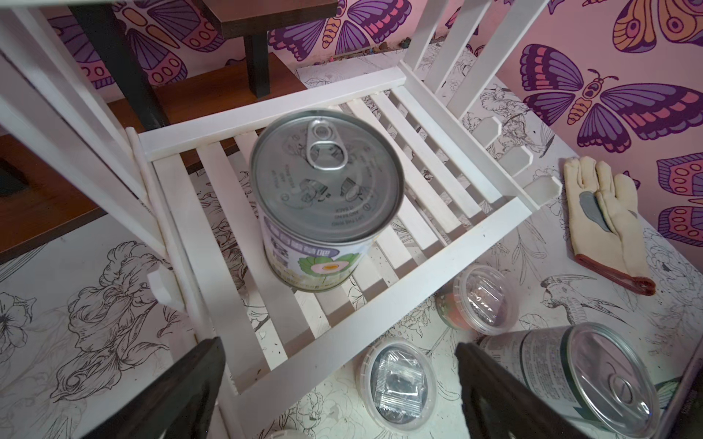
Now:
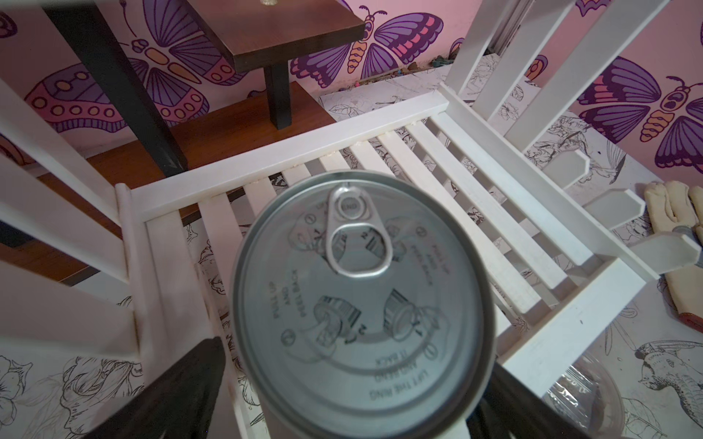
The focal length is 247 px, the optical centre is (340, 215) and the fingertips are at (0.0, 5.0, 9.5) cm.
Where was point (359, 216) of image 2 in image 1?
[327, 138]
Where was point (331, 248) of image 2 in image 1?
[309, 154]
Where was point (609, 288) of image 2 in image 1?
[507, 216]
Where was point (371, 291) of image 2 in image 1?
[334, 178]
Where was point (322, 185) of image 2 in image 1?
[303, 118]
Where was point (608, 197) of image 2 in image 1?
[511, 151]
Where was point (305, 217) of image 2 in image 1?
[292, 136]
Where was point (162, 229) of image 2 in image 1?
[167, 167]
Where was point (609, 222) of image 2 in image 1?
[512, 172]
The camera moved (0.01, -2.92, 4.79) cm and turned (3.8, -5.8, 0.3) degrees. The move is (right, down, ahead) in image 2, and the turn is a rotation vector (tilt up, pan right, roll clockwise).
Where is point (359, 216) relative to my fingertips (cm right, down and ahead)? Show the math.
Match in image 1: (327, 138)
Lens distortion: small, but non-square pixels can throw off triangulation
Depth by eye ≈ 8.2 cm
Right of the camera = (x - centre x) * depth / focal length = (359 - 340) * 8.2 / 247 = 0.6 cm
Down from the camera = (y - centre y) * depth / focal length = (216 - 215) * 8.2 / 247 = 0.0 cm
From the fingertips = (right, down, depth) - fingertips = (0.6, 0.0, 8.2) - (0.0, 5.0, 9.5) = (0.6, -5.0, -1.3) cm
Between the fingers? no
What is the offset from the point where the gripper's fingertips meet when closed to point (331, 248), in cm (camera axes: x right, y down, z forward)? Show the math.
Match in image 1: (309, 154)
Lens distortion: small, but non-square pixels can throw off triangulation
Depth by eye ≈ 7.5 cm
Right of the camera = (x - centre x) * depth / focal length = (331 - 340) * 7.5 / 247 = -0.3 cm
Down from the camera = (y - centre y) * depth / focal length = (248 - 215) * 7.5 / 247 = 1.0 cm
From the fingertips = (right, down, depth) - fingertips = (-0.3, 1.0, 7.5) - (0.0, 5.0, 9.5) = (-0.3, -4.0, -2.0) cm
Between the fingers? no
